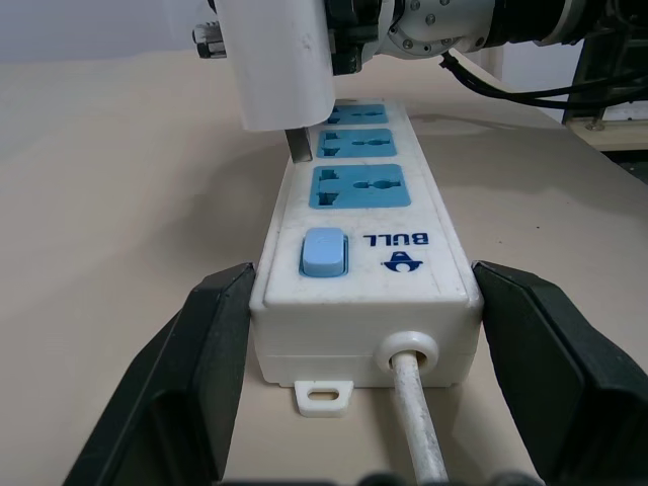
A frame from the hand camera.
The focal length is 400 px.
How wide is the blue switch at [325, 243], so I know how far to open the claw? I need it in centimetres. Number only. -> 1.1
